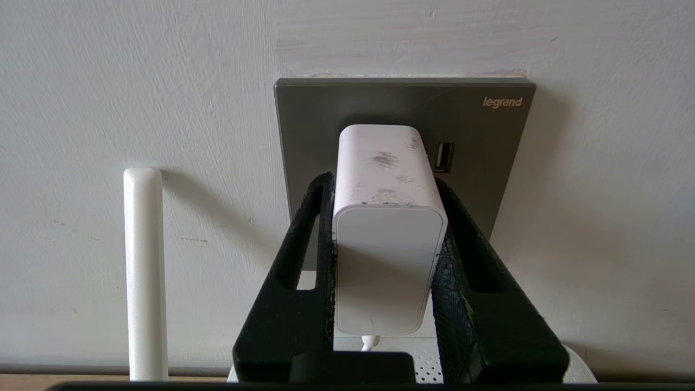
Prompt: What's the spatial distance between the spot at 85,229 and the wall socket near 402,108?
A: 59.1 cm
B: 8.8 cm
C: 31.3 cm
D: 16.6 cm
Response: D

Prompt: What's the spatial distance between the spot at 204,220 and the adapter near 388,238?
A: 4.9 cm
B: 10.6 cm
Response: B

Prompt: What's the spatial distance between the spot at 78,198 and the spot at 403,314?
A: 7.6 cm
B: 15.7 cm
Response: B

